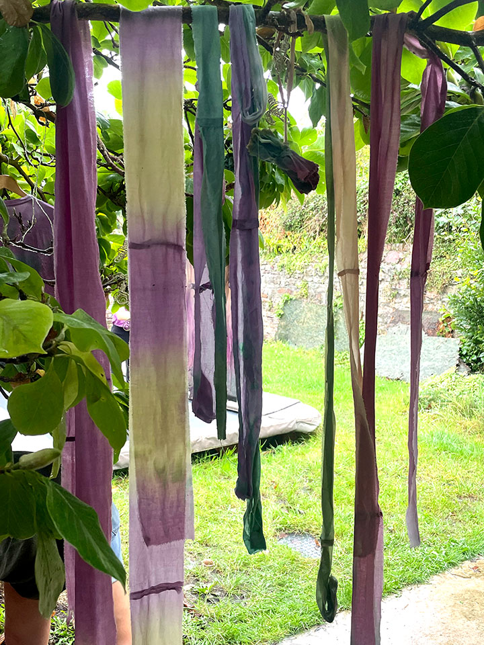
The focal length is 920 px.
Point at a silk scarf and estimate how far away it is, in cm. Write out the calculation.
Location: (245, 263)
Edges: (245, 5), (249, 549)
Size in the image = √((249 − 245)² + (549 − 5)²) = 544 px
True size ≈ 85.3 cm
Distance from the camera = focal length × true size / size in the image = 920 × 85.3 / 544 = 144.3 cm
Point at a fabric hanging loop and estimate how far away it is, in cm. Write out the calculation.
Location: (330, 420)
Edges: (325, 618), (330, 16)
Size in the image = √((330 − 325)² + (618 − 16)²) = 602 px
True size ≈ 89.8 cm
Distance from the camera = focal length × true size / size in the image = 920 × 89.8 / 602 = 137.2 cm
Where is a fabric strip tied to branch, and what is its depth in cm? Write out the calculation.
Location: (421, 268)
Edges: (413, 542), (429, 54)
Size in the image = √((429 − 413)² + (542 − 54)²) = 488 px
True size ≈ 78.9 cm
Distance from the camera = focal length × true size / size in the image = 920 × 78.9 / 488 = 148.7 cm
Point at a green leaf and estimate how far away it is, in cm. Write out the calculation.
Location: (82, 531)
Edges: (46, 480), (125, 584)
Size in the image = √((125 − 46)² + (584 − 480)²) = 131 px
True size ≈ 15.6 cm
Distance from the camera = focal length × true size / size in the image = 920 × 15.6 / 131 = 109.6 cm
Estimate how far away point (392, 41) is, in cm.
137.7
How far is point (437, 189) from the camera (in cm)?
127.3
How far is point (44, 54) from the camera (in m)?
1.393
